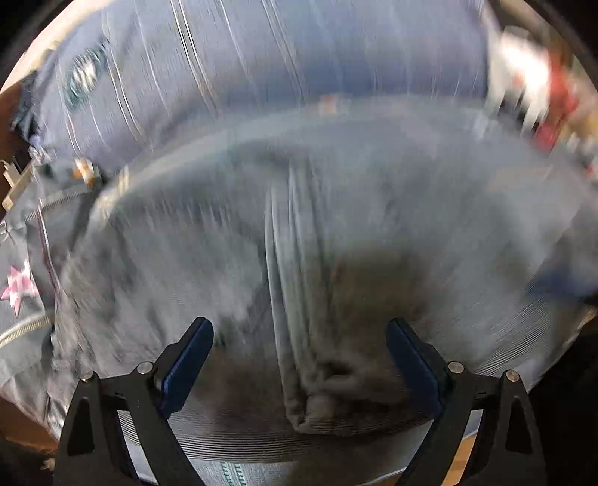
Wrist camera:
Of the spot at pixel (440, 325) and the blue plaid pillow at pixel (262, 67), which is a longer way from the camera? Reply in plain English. Of the spot at pixel (440, 325) and the blue plaid pillow at pixel (262, 67), the camera is farther from the blue plaid pillow at pixel (262, 67).
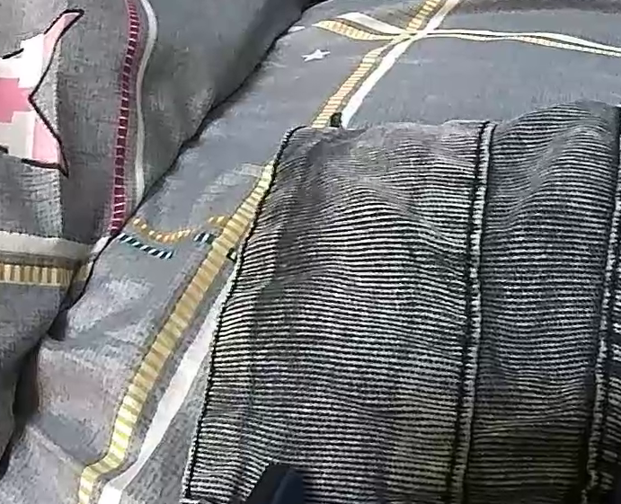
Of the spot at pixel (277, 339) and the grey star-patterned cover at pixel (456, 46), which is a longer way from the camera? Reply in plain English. Of the spot at pixel (277, 339) and the grey star-patterned cover at pixel (456, 46), the camera is farther from the grey star-patterned cover at pixel (456, 46).
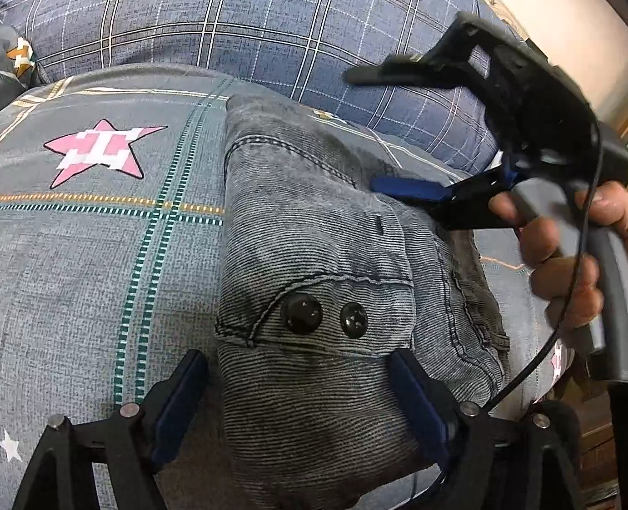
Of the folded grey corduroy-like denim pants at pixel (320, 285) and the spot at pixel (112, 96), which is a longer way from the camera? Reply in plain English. Of the folded grey corduroy-like denim pants at pixel (320, 285) and the spot at pixel (112, 96), the camera is farther from the spot at pixel (112, 96).
